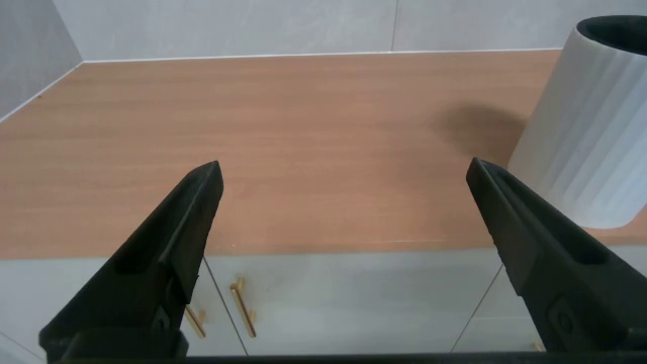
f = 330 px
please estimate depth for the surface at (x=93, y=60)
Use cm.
About 80.3 cm from the camera.
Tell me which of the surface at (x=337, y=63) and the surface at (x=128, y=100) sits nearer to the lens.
That would be the surface at (x=128, y=100).
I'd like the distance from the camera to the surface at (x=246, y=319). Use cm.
It's about 48.2 cm away.
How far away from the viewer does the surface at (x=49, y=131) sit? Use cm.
I'd say 57.0 cm.
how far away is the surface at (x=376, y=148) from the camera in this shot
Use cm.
Somewhere near 51.3 cm.
